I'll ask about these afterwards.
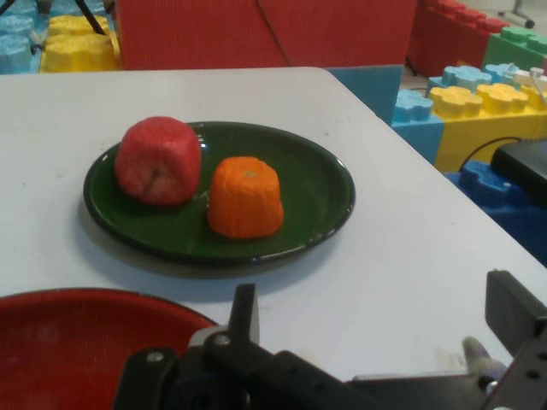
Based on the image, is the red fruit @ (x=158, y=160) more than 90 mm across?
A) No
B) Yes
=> A)
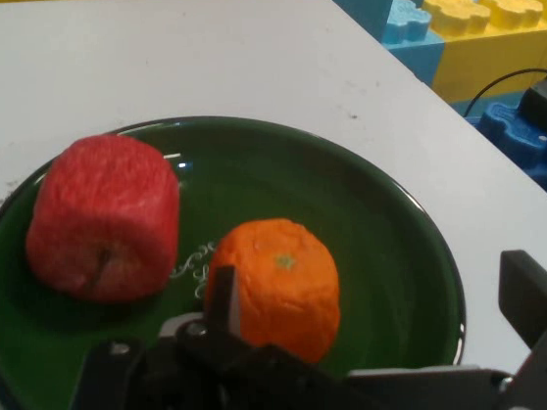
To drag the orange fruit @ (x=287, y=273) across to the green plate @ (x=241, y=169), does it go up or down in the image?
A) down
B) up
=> B)
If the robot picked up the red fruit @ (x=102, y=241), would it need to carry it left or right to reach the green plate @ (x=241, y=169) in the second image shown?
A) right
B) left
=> A)
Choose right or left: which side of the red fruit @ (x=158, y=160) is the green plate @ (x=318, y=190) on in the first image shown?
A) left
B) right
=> B)
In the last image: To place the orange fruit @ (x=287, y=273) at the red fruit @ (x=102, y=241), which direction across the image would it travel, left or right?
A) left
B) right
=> A)
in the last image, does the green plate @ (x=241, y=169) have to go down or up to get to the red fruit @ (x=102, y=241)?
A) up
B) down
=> B)
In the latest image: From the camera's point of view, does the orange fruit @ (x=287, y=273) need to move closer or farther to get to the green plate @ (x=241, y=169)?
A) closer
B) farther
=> B)
